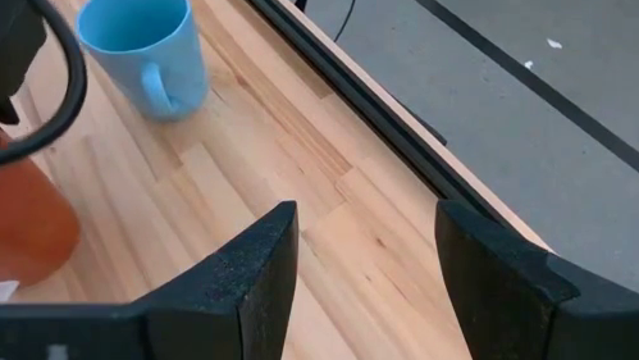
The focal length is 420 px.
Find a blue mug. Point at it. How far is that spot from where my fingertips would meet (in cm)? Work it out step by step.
Where the fingertips would meet: at (376, 215), depth ≈ 10.9 cm
Blue mug: at (135, 19), depth ≈ 37.0 cm
Forward = object depth - fingertip depth = 37.0 - 10.9 = 26.1 cm
Right of the fingertips ≈ -19.0 cm
Down from the fingertips ≈ -13.0 cm
Total distance = √(forward² + right² + down²) = √(26.1² + (-19.0)² + (-13.0)²) = 34.8 cm
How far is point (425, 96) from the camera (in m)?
1.538
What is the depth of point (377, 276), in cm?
31.7
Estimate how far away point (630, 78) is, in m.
1.600
